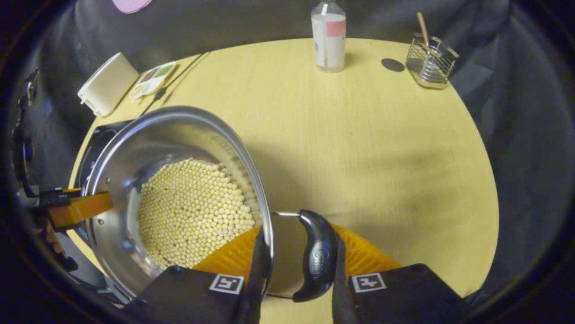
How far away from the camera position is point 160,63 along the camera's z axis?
1.456 ft

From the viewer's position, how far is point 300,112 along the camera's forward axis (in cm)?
27.1

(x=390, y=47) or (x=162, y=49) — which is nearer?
(x=390, y=47)

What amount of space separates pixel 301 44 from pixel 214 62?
21.7 centimetres

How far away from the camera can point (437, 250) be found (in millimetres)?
155

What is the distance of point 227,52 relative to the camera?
393 millimetres

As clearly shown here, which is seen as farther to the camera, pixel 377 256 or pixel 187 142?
pixel 187 142

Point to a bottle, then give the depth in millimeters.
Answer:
(329,31), 233 millimeters

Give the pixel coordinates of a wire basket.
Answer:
(431, 61)

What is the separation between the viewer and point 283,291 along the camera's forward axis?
0.167m

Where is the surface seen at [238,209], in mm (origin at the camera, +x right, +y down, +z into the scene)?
(-54, 60, 201)

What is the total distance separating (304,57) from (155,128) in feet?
1.049

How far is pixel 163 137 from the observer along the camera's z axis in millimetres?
201

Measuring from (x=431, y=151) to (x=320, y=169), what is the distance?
0.554ft

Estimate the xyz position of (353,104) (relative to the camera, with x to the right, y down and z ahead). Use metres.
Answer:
(0.101, -0.100, 0.267)

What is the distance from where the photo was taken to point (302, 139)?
0.249 metres

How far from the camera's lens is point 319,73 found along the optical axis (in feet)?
1.013

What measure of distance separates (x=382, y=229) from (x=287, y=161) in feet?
0.489

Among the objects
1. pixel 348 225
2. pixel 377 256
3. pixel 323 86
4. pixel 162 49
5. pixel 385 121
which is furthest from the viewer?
pixel 162 49
